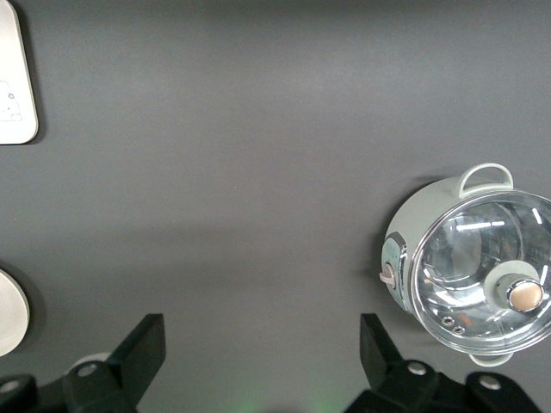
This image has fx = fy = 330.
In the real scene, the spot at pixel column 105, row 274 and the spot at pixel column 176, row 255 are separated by 5.4 inches, point to point.
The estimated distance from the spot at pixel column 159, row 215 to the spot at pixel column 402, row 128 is 16.9 inches.
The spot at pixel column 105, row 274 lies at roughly 23.5 inches from the camera.
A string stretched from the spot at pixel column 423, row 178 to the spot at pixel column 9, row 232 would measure 28.4 inches.
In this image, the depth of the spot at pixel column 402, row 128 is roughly 21.1 inches.
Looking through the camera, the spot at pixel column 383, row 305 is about 23.9 inches away.
